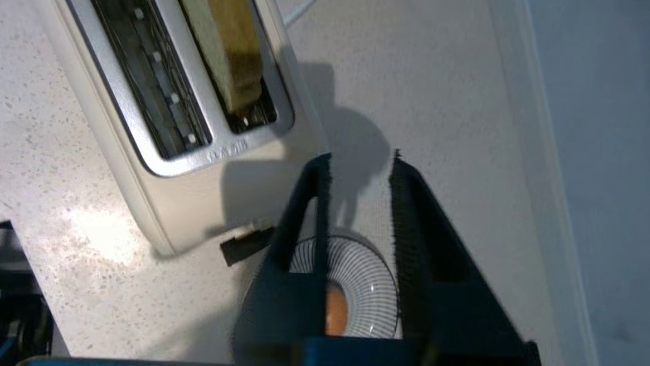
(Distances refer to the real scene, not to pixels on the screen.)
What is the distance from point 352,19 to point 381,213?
0.737 ft

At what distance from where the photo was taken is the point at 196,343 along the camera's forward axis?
1.181 ft

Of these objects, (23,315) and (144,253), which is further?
(23,315)

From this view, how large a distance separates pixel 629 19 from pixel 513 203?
0.800 feet

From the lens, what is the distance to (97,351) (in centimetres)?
32.8

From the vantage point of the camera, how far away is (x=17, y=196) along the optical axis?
304mm

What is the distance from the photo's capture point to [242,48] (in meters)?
0.15

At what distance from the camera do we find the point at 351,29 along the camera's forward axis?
40.6cm

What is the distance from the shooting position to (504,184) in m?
0.50

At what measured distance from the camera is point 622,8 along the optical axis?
36.4 centimetres

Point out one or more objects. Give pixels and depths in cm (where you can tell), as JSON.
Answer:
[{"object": "striped bowl", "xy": [364, 280], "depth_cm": 41.3}, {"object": "egg", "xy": [335, 314]}]

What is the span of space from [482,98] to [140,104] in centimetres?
42.3

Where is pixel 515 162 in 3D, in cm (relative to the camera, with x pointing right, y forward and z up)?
(26.6, 50.2, 2.8)

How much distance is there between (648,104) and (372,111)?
0.933ft

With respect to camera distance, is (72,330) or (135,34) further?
(72,330)

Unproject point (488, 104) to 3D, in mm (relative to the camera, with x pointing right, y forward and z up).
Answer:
(217, 480, 105)

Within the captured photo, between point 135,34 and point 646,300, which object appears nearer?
point 135,34

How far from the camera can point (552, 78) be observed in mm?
448
